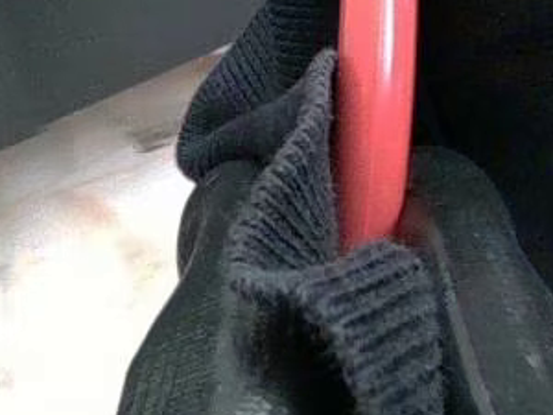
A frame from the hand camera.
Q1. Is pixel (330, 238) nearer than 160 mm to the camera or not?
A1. yes

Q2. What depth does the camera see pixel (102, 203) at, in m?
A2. Looks like 1.087 m.

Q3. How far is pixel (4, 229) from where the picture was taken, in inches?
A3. 41.8 in or so.

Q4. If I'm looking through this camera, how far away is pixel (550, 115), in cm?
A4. Roughly 9.7 cm.

